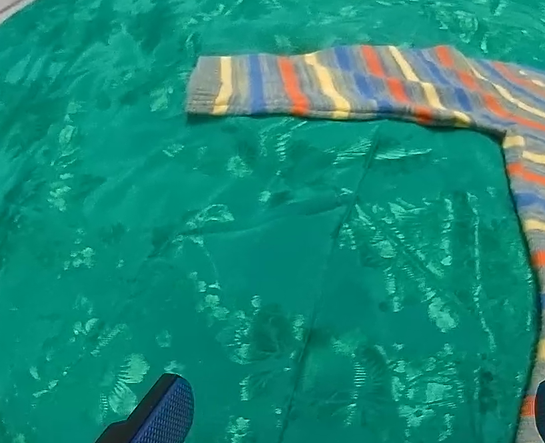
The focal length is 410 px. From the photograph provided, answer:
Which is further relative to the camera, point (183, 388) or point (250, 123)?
point (250, 123)

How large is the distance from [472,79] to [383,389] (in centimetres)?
28.9

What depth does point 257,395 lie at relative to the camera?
15.2 cm

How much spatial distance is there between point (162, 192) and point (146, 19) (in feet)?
1.01

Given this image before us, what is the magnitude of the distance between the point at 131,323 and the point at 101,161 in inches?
4.78

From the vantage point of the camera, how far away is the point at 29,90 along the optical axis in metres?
0.32

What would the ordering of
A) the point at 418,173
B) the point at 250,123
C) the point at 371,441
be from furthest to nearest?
the point at 250,123 → the point at 418,173 → the point at 371,441

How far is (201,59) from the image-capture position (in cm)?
33.7

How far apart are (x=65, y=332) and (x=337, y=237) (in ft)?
0.46

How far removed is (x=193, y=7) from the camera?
43.9 centimetres

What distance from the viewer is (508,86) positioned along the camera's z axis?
31.9cm

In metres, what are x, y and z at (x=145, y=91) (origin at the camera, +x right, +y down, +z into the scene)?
(-0.105, -0.104, 0.307)

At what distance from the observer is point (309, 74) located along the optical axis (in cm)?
31.3

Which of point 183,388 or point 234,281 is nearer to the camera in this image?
point 183,388

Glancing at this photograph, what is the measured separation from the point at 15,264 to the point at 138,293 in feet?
0.27

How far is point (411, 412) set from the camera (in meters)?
0.14

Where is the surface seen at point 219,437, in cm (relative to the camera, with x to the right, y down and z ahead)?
(-2.4, 8.1, 14.2)

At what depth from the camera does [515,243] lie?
193 mm

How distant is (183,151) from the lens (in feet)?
0.83

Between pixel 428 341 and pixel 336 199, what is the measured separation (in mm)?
91

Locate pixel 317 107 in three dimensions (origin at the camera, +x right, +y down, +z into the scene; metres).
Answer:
(0.028, -0.078, 0.273)

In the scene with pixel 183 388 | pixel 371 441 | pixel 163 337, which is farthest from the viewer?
pixel 163 337
